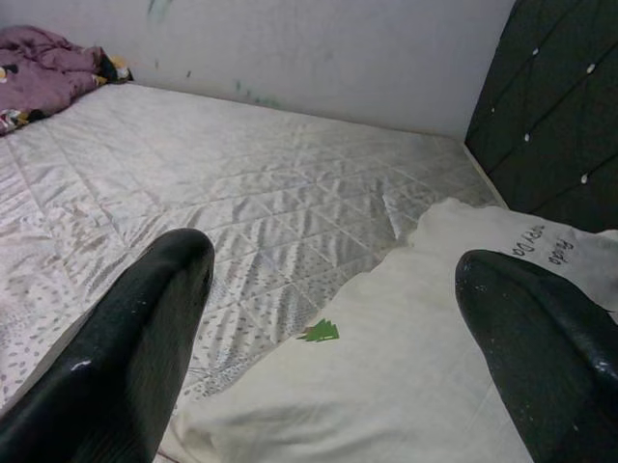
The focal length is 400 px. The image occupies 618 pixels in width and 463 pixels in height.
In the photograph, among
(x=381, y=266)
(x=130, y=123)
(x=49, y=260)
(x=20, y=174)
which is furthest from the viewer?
(x=130, y=123)

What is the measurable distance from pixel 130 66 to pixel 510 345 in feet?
5.36

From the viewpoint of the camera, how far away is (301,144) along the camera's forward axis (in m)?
1.16

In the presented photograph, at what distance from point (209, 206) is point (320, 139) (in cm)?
53.3

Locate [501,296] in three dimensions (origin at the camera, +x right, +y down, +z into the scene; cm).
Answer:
(4.0, 1.4, 8.3)

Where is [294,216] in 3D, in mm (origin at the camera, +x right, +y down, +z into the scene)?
(-37, -31, 818)

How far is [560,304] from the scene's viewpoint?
0.07m

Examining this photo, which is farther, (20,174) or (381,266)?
(20,174)

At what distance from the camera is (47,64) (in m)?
1.30

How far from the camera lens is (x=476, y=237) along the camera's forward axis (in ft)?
1.86

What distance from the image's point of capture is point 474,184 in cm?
108.5

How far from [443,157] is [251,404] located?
105.8 cm

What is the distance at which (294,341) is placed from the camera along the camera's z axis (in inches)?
16.54

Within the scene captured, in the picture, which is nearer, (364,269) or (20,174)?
(364,269)

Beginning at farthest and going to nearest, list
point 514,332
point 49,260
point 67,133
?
1. point 67,133
2. point 49,260
3. point 514,332

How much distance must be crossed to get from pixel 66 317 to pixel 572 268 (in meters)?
0.66

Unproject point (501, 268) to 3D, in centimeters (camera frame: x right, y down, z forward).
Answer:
(4.2, 0.8, 8.6)

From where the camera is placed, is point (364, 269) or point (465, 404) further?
point (364, 269)

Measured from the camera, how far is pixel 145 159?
93.8cm

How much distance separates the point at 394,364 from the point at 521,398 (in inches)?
11.84

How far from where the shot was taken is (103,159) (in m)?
0.91

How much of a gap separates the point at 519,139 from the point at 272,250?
28.17 inches

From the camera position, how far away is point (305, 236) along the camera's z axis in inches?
29.91
